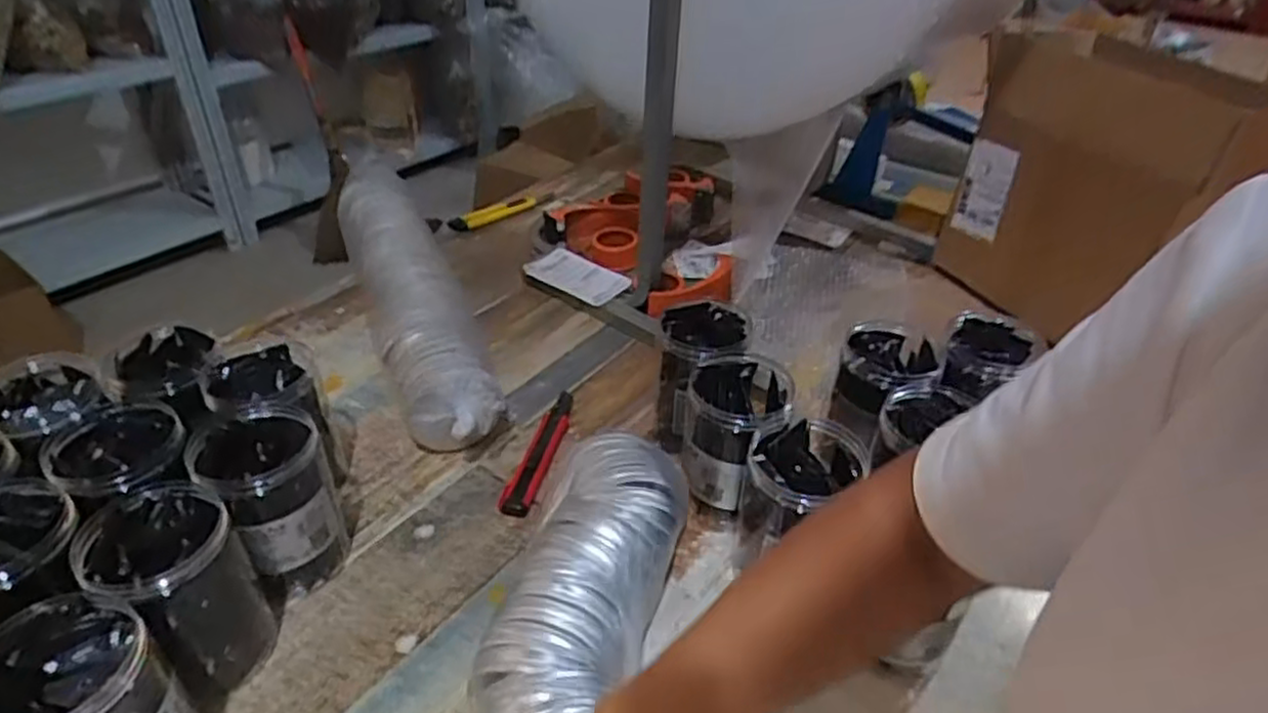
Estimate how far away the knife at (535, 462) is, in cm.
79.9
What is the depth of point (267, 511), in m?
0.595
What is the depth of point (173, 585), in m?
0.518
